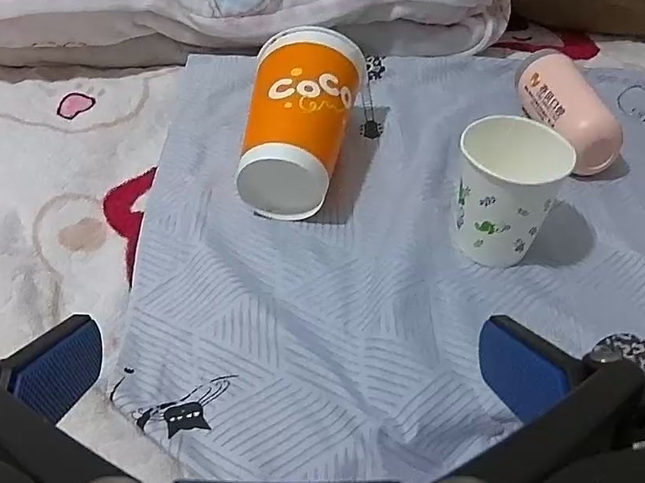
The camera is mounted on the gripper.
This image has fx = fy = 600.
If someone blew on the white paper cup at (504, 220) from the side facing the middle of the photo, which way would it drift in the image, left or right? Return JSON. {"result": "right"}
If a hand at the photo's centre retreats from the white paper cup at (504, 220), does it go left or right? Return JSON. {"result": "left"}
